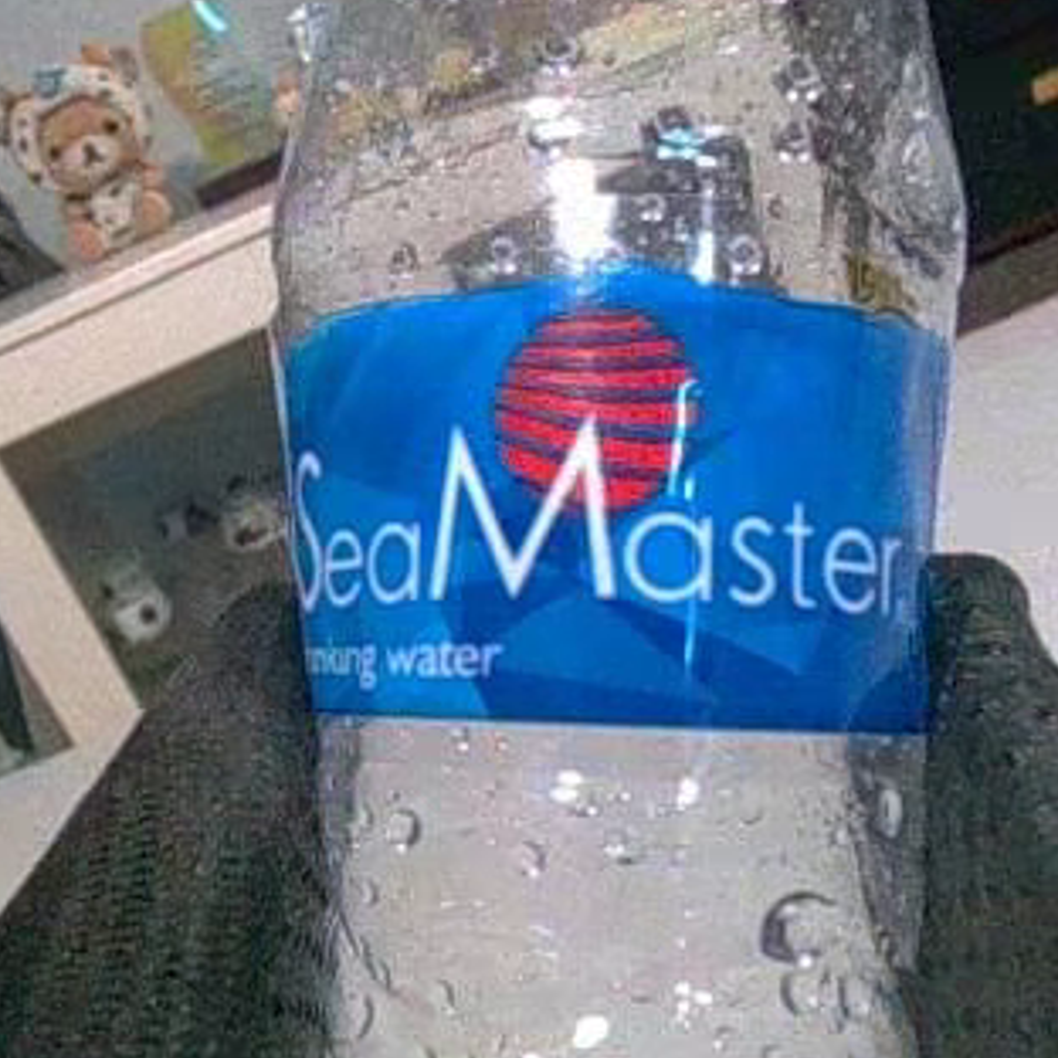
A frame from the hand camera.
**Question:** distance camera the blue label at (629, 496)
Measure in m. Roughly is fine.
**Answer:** ~0.08m.

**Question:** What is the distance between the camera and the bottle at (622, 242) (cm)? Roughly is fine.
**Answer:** ~8cm.

